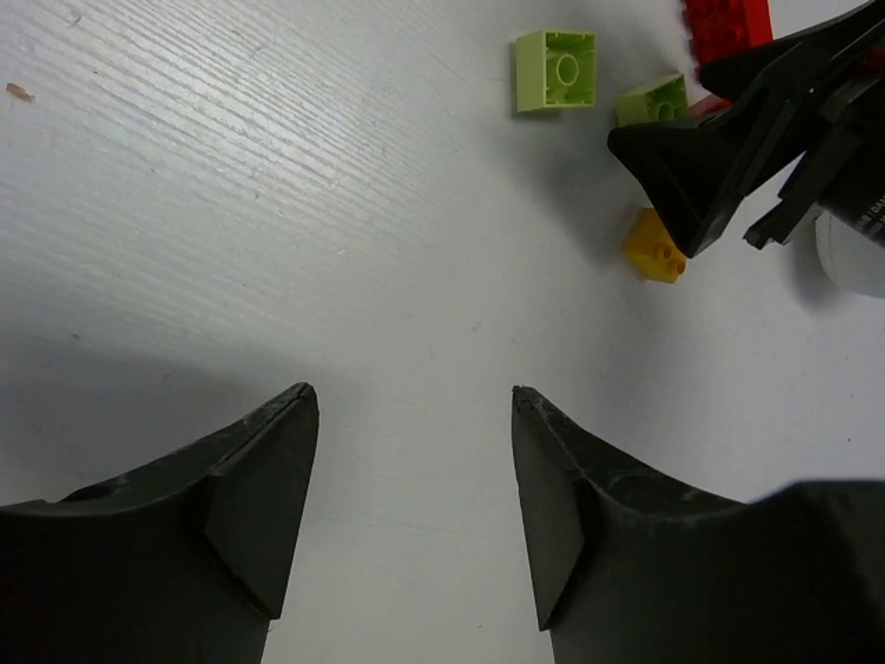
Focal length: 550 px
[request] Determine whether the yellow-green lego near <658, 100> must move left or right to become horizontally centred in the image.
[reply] left
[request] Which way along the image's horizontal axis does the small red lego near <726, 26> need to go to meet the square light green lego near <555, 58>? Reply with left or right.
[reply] left
